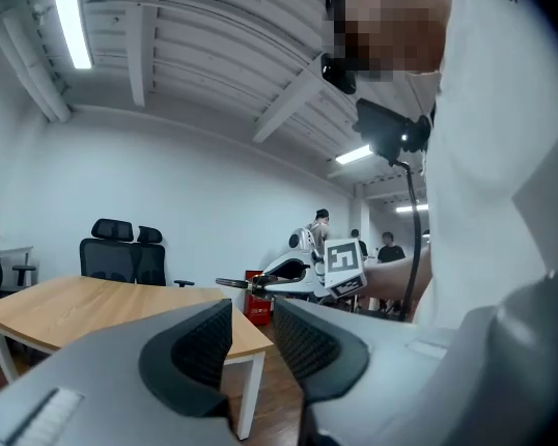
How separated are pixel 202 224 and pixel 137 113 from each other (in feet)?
4.734

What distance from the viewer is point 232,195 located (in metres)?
1.714

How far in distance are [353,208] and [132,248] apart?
326.4cm

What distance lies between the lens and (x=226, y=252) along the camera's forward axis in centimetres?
165.7

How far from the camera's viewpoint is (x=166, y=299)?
690 millimetres

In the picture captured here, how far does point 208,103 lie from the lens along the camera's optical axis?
143.9 cm

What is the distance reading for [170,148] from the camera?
1.335m

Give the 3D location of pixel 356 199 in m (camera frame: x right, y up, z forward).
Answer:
(1.478, 0.445, 2.875)

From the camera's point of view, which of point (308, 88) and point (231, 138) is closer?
point (308, 88)

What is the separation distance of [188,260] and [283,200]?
4.499 ft

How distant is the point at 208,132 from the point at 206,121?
0.472 ft

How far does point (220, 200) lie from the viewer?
1.635m

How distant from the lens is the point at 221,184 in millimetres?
1642

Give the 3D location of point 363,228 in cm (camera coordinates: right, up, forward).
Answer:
(158.6, -10.2, 280.4)

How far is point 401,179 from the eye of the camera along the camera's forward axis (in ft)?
7.903

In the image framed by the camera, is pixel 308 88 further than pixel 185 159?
No

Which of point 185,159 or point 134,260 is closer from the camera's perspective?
point 134,260

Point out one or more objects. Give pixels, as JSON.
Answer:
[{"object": "table", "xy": [85, 305]}]
